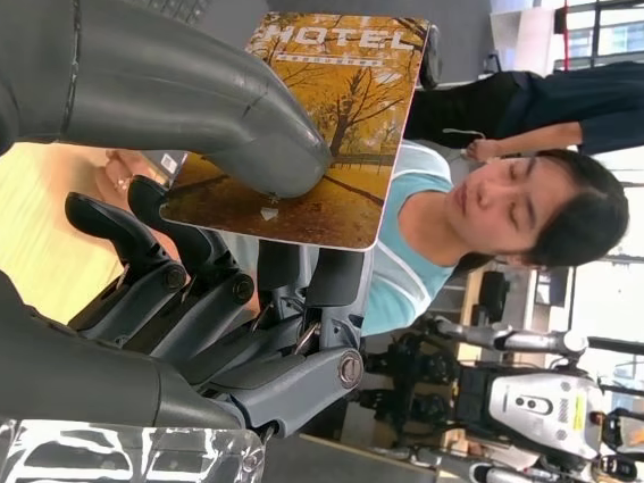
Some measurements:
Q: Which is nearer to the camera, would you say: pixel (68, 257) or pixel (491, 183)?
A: pixel (68, 257)
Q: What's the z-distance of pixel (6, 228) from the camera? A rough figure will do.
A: 469 mm
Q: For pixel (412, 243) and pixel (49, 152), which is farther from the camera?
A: pixel (412, 243)
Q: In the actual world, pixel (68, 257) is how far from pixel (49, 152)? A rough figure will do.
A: 113 mm
